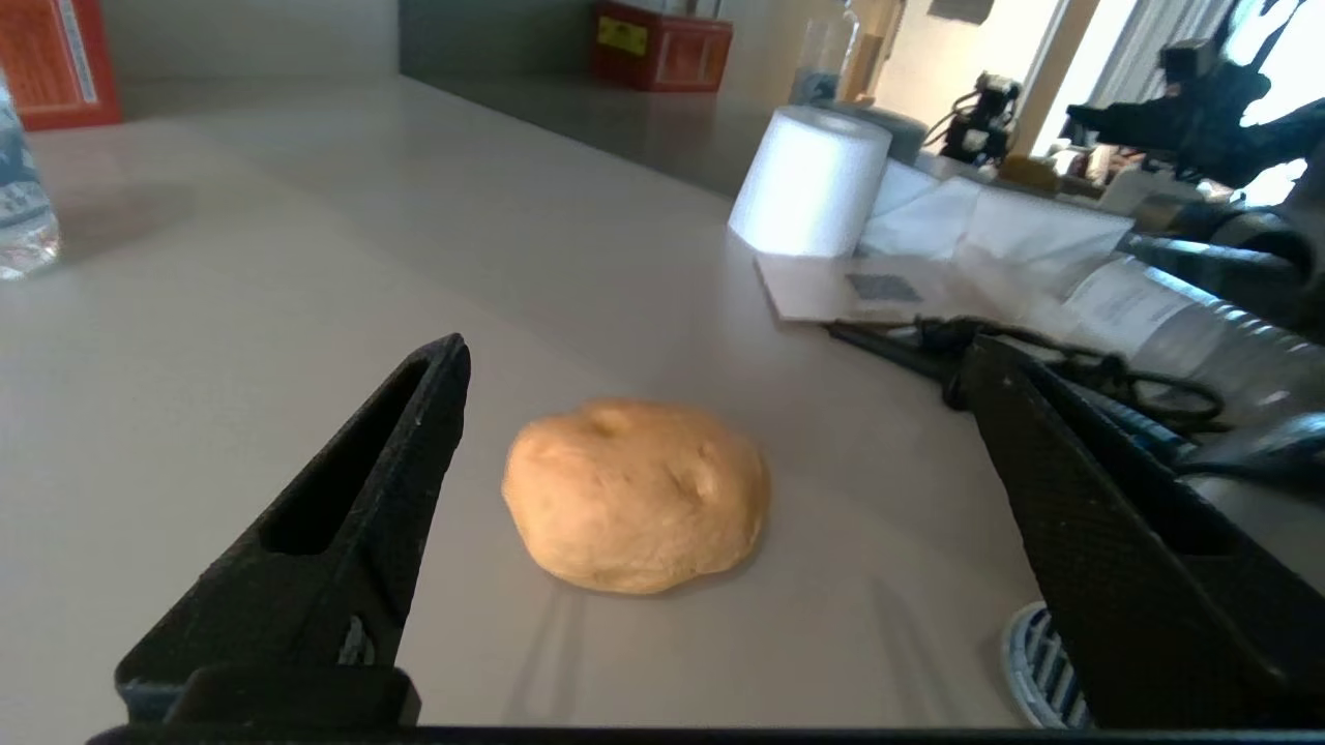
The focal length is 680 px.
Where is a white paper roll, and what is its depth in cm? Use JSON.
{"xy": [811, 180], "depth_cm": 47.6}
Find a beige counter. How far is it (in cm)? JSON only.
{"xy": [258, 311], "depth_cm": 31.5}
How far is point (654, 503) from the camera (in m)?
0.201
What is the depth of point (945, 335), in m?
0.377
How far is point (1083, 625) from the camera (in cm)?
9.1
